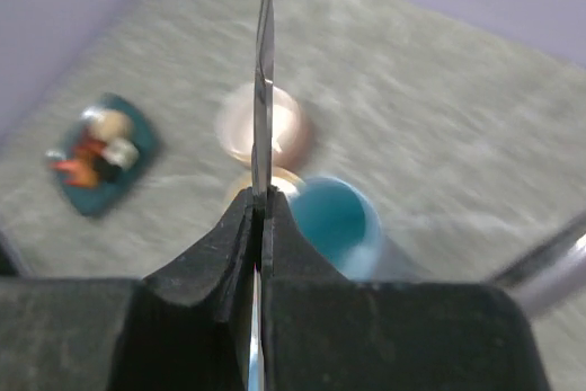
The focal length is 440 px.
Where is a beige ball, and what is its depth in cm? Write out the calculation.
Pixel: (109, 124)
Opposite edges: (89, 126), (132, 126)
Span in the image = 132 - 89 = 43 px
True span ≈ 7.1 cm
Distance from the camera = focal length × true span / span in the image = 440 × 7.1 / 43 = 72.7 cm
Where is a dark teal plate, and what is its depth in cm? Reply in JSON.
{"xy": [92, 202], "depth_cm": 70.6}
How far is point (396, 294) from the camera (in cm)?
3.3
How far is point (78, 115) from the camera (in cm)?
83.3
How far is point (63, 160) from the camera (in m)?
0.77
